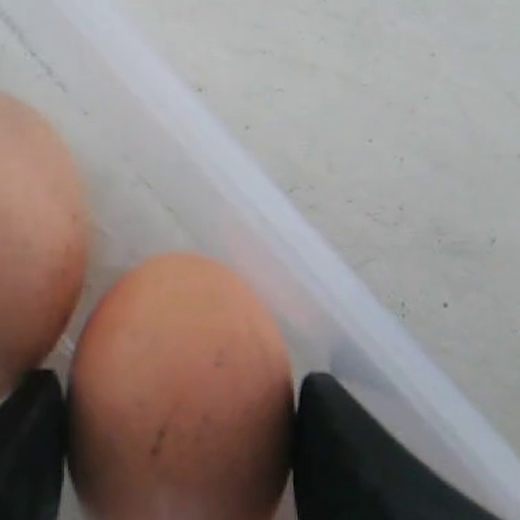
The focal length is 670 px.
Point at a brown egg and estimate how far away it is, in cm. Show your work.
Location: (182, 388)
Edge pixels: (70, 418), (292, 423)
Size in the image = √((292 - 70)² + (423 - 418)²) = 222 px
True size ≈ 3.6 cm
Depth = focal length × true size / size in the image = 670 × 3.6 / 222 = 10.9 cm
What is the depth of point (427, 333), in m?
0.157
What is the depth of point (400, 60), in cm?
16.5
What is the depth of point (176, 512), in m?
0.102
